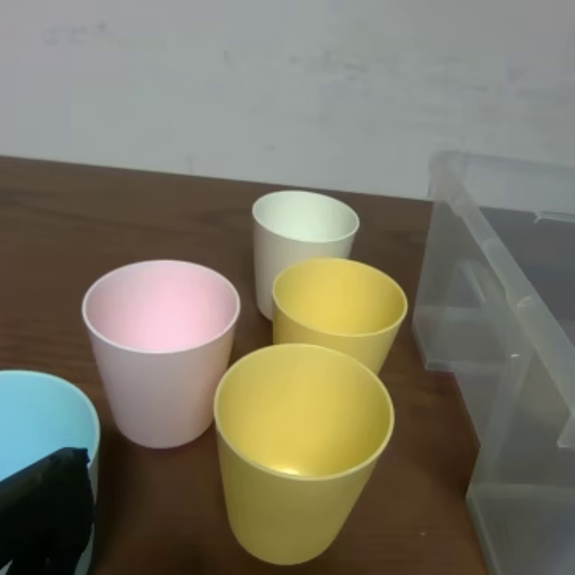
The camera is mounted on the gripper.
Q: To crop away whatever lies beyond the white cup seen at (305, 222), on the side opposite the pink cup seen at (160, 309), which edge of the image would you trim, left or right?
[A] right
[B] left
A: A
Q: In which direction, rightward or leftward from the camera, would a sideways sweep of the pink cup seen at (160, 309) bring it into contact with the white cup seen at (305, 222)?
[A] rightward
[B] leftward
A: A
